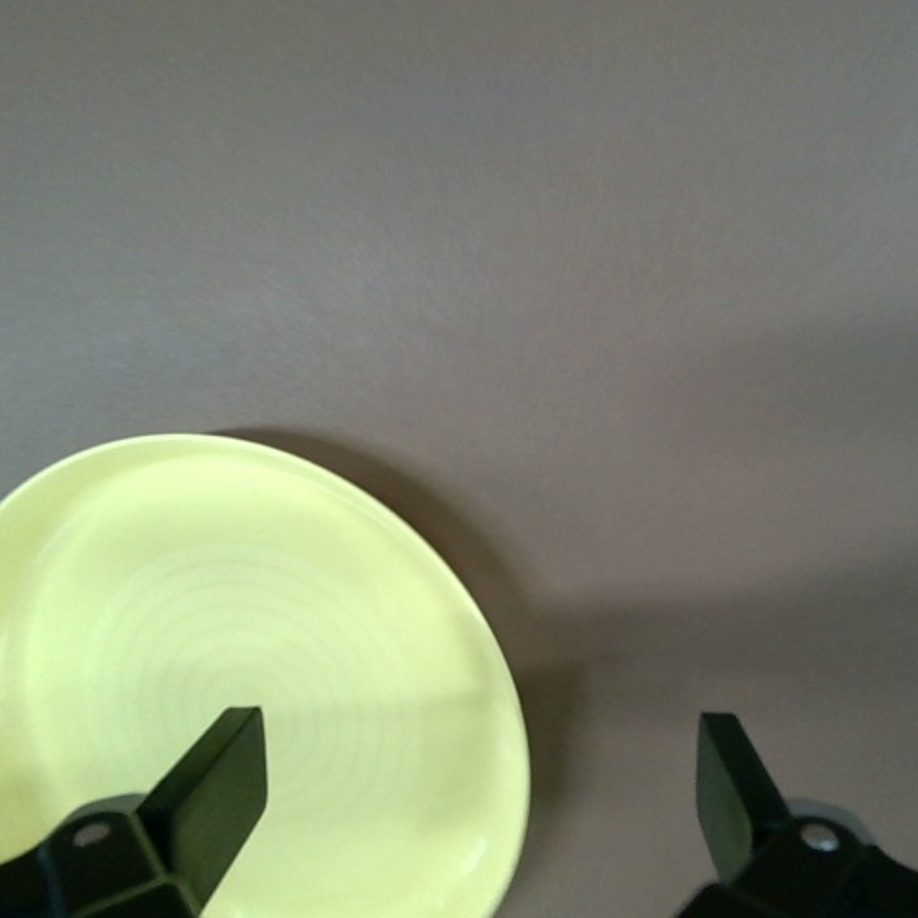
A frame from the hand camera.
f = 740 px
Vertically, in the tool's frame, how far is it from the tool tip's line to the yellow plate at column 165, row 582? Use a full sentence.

The up/down offset of the yellow plate from the tool axis, in the end effector's frame, is 1.8 cm up.

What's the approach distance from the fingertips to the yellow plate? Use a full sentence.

The yellow plate lies ahead of the gripper tips, along the gripper axis, by 5.7 cm.

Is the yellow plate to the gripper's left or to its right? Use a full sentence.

To reach the yellow plate, the hand has to go left.

